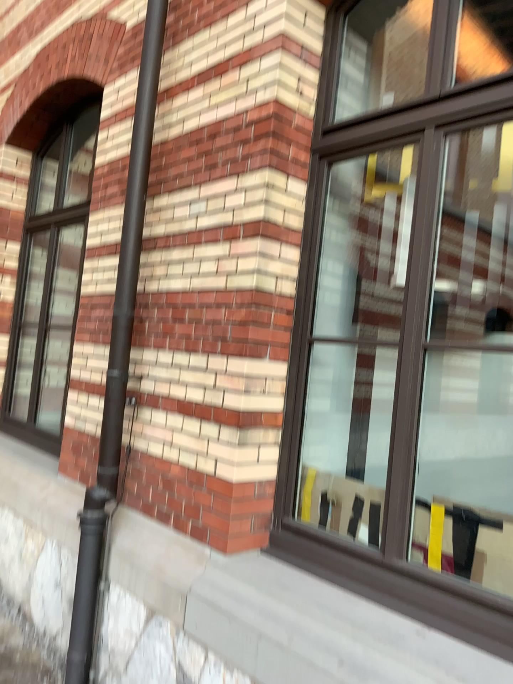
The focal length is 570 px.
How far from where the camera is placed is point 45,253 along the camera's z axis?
454cm

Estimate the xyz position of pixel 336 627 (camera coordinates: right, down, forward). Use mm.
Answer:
(256, 924, 1791)

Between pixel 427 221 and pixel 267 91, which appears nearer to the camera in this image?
pixel 427 221

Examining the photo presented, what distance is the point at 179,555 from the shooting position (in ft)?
7.82

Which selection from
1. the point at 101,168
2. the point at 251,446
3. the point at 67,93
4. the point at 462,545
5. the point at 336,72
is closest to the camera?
the point at 462,545

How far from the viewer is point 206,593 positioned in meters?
2.18

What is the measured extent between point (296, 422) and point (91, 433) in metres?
1.39

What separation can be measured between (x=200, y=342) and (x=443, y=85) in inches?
54.8

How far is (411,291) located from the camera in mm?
2037

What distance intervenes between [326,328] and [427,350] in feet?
2.32

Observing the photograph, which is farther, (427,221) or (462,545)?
(427,221)

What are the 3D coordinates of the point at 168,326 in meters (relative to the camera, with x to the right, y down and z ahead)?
(-0.41, -0.04, 2.70)

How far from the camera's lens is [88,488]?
8.97 ft

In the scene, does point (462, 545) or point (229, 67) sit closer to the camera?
point (462, 545)

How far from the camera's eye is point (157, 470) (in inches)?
104

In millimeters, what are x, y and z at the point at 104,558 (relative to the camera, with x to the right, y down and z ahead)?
(-712, 1054, 2678)

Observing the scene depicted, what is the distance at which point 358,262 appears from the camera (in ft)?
8.66

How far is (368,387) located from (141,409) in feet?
3.64

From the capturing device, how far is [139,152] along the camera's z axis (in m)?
2.74

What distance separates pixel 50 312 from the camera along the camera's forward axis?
4.38m

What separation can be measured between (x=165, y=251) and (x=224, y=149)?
0.56 meters

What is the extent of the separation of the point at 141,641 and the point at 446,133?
240cm

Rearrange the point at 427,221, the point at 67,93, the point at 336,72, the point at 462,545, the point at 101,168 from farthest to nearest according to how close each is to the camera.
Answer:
the point at 67,93, the point at 101,168, the point at 336,72, the point at 427,221, the point at 462,545
